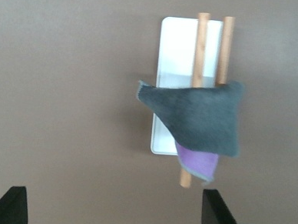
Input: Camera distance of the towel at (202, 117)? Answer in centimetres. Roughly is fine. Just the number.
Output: 40
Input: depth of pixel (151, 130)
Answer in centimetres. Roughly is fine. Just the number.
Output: 54
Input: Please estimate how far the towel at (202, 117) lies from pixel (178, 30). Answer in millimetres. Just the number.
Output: 178
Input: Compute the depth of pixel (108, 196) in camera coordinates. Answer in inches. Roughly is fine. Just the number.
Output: 22
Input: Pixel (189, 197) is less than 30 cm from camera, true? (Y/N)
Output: N.
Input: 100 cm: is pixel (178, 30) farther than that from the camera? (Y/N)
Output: N.
